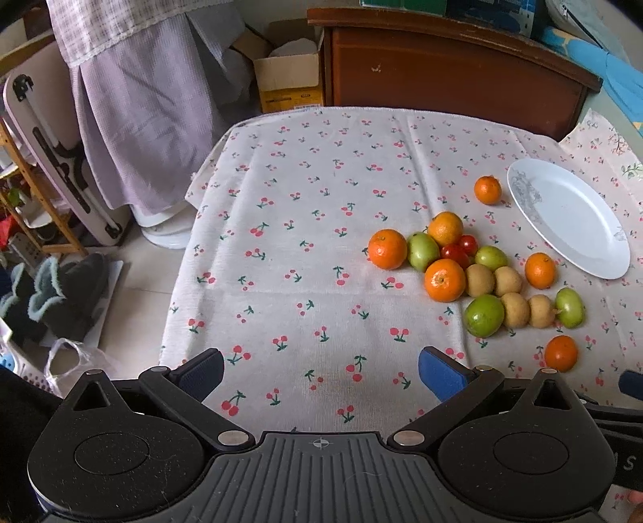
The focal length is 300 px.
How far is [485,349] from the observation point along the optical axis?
196mm

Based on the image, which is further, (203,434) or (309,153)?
(309,153)

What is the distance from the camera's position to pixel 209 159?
40.8 centimetres

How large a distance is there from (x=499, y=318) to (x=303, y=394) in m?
0.147

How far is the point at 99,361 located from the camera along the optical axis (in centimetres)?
40.9

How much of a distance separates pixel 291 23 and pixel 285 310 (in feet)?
2.519

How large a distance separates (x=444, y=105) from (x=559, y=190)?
21.5 centimetres

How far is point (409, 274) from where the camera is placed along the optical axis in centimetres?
23.6

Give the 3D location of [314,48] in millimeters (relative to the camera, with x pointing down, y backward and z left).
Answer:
(-509, -523, 18)

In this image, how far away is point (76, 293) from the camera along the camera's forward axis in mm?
514

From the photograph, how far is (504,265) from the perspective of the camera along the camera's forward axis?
220 millimetres

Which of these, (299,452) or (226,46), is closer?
(299,452)

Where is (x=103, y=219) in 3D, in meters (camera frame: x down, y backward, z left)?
(-0.155, -0.630, 0.578)

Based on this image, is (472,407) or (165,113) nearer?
(472,407)

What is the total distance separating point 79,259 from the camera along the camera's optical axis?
0.643 meters

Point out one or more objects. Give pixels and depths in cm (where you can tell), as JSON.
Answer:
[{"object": "plate", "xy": [567, 218], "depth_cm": 26.9}, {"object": "brown wooden cabinet", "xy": [442, 68], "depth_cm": 33.0}, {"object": "plastic bag", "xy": [72, 363]}, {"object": "largest green fruit", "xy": [484, 315], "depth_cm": 18.7}, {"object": "cardboard box", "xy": [288, 76], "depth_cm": 46.7}, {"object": "cherry-print tablecloth", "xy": [306, 224], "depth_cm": 27.0}]

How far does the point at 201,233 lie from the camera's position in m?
0.267

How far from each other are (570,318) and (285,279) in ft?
0.804
